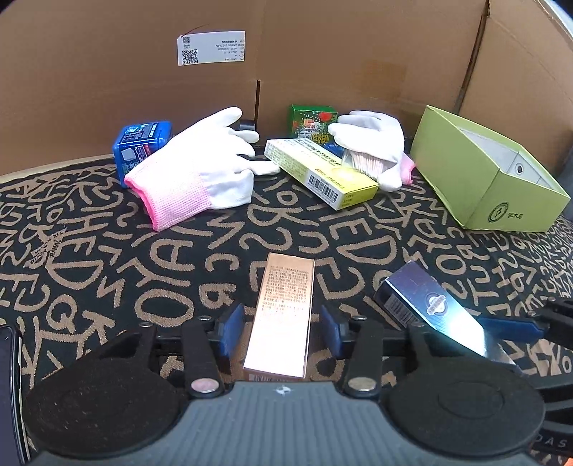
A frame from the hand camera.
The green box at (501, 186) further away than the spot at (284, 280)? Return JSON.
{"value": true}

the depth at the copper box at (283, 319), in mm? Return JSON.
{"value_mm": 130}

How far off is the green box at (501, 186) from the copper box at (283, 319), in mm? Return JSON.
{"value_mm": 264}

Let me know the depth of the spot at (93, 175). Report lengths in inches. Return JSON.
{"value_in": 10.0}

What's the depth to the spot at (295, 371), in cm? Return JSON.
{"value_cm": 10.9}

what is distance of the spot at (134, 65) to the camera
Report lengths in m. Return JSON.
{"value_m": 0.226}

